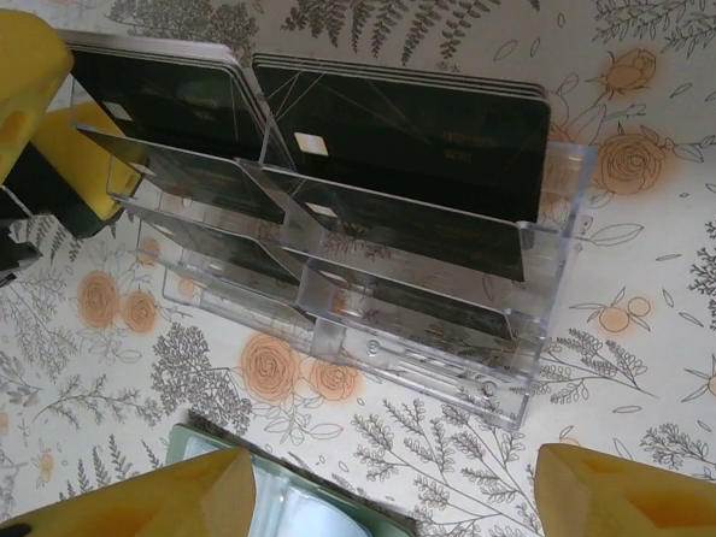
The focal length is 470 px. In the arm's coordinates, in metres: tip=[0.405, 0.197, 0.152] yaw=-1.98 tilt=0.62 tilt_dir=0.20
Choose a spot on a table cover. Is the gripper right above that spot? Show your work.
Table cover: pixel (675, 241)
Spot straight below the gripper: (503, 379)
Gap right in the picture ≈ 0.072 m
Gap up in the picture ≈ 0.060 m
Picture right, in the arm's axes = (cos(yaw), sin(yaw)) = (cos(-1.98), sin(-1.98)) = (-0.398, -0.917)
Picture up, in the arm's axes = (-sin(yaw), cos(yaw)) = (0.917, -0.398)
Move = gap right × picture right + gap up × picture up = 0.072 × (-0.398, -0.917) + 0.060 × (0.917, -0.398) = (0.026, -0.090) m
New position = tip + move = (0.405, 0.197) + (0.026, -0.090) = (0.431, 0.107) m
Distance to move = √(0.026² + (-0.090)²) = 0.094 m
Lined up (within 0.02 m)? 0.094 ≥ 0.02, so no
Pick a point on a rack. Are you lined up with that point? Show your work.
Rack: pixel (399, 349)
Spot straight below the gripper: (503, 379)
Gap right in the picture ≈ -0.052 m
Gap up in the picture ≈ 0.014 m
Picture right, in the arm's axes = (cos(yaw), sin(yaw)) = (cos(-1.98), sin(-1.98)) = (-0.398, -0.917)
Picture up, in the arm's axes = (-sin(yaw), cos(yaw)) = (0.917, -0.398)
Move = gap right × picture right + gap up × picture up = -0.052 × (-0.398, -0.917) + 0.014 × (0.917, -0.398) = (0.034, 0.042) m
New position = tip + move = (0.405, 0.197) + (0.034, 0.042) = (0.439, 0.239) m
Distance to move = √(0.034² + 0.042²) = 0.054 m
Lined up (within 0.02 m)? 0.054 ≥ 0.02, so no
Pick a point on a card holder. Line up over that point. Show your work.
Card holder: pixel (301, 530)
Spot straight below the gripper: (503, 379)
Gap right in the picture ≈ -0.112 m
Gap up in the picture ≈ -0.086 m
Picture right, in the arm's axes = (cos(yaw), sin(yaw)) = (cos(-1.98), sin(-1.98)) = (-0.398, -0.917)
Picture up, in the arm's axes = (-sin(yaw), cos(yaw)) = (0.917, -0.398)
Move = gap right × picture right + gap up × picture up = -0.112 × (-0.398, -0.917) + (-0.086) × (0.917, -0.398) = (-0.034, 0.137) m
New position = tip + move = (0.405, 0.197) + (-0.034, 0.137) = (0.371, 0.334) m
Distance to move = √((-0.034)² + 0.137²) = 0.141 m
Lined up before moving (within 0.02 m)? 0.141 ≥ 0.02, so no
